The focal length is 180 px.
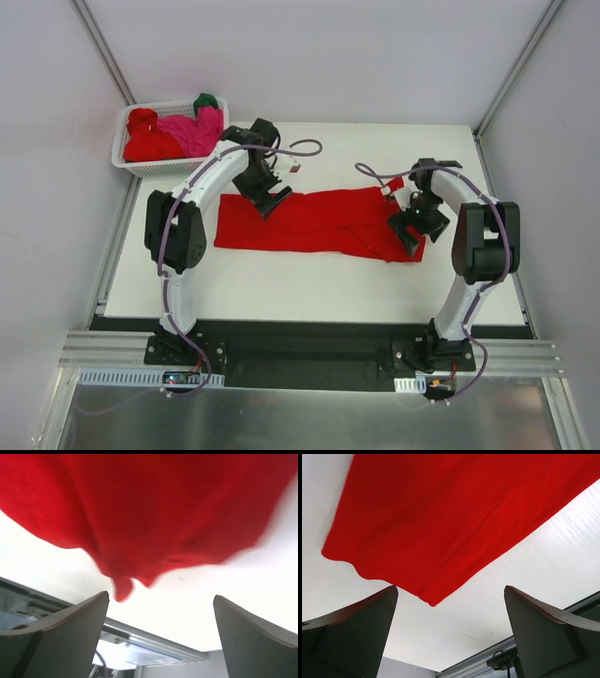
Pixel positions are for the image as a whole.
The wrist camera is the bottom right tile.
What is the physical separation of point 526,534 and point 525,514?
27 millimetres

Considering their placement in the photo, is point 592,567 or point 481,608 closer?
point 592,567

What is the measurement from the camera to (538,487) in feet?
0.617

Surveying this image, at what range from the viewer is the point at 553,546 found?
241 millimetres

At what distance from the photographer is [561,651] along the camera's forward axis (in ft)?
0.236

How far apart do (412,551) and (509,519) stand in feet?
0.412

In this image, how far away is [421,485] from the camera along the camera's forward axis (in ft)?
0.612

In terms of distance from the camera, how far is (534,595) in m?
0.309

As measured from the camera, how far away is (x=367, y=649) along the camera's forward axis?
0.323ft

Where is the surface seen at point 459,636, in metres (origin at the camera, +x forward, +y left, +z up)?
(0.395, -0.015, -0.145)

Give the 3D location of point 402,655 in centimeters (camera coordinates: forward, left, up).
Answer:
(45.1, 12.3, -21.4)

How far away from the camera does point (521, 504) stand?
0.200 m

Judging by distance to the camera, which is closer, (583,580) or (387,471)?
(387,471)

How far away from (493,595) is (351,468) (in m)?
0.256

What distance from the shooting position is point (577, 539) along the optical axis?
23.5 centimetres

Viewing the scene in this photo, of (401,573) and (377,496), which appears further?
(401,573)
